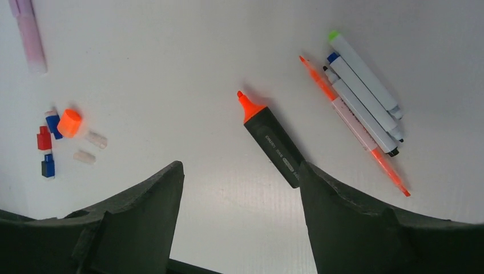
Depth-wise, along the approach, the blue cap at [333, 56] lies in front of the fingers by 3 inches.
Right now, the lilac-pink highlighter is 14 inches from the gripper tips.
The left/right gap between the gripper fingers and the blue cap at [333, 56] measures 3 inches to the right.
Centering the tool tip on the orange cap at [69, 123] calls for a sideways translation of 9 inches to the left.
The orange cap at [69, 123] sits 13 inches from the camera.
